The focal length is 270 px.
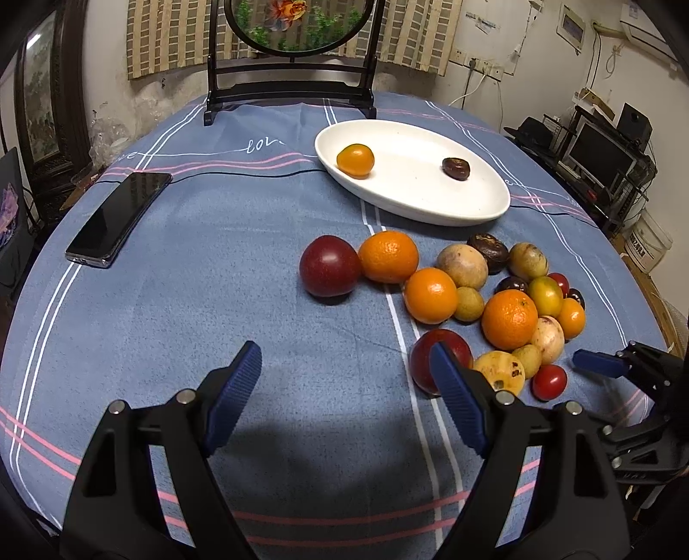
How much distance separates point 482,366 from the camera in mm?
137

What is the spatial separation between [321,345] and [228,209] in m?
0.17

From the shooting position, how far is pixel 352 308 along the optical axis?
7.26 inches

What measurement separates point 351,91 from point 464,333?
1.828ft

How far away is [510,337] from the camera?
0.511 ft

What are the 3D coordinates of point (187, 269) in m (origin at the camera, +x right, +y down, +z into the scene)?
(-0.125, -0.003, 0.185)

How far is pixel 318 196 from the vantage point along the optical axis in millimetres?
268

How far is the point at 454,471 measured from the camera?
10.6 centimetres

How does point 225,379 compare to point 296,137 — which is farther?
point 296,137

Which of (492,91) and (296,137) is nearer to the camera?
(296,137)

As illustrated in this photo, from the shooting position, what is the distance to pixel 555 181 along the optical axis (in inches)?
18.09

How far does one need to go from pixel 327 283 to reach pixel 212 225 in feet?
0.43

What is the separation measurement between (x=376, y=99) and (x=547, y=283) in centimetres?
61.8

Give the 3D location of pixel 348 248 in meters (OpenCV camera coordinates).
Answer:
(0.003, -0.017, 0.176)

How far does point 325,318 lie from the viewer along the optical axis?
17.6 centimetres

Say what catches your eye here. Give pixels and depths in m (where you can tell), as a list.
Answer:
- white oval plate (473, 211)
- dark brown fruit (456, 168): 0.322 m
- black phone (118, 213)
- monitor (603, 155)
- small orange fruit (355, 160): 0.274 m
- blue striped cloth (172, 301): 0.164 m

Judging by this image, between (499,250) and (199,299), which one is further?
(499,250)

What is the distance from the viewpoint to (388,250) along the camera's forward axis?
0.579ft
